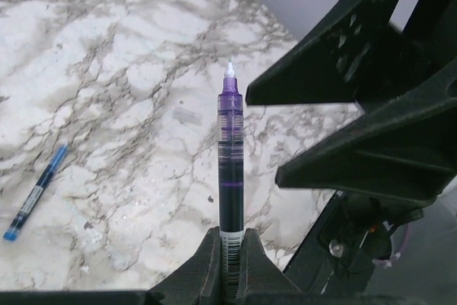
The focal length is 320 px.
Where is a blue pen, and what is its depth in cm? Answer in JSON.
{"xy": [12, 232], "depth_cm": 29.7}
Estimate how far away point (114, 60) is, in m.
0.44
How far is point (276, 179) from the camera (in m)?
0.15
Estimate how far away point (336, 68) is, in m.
0.19
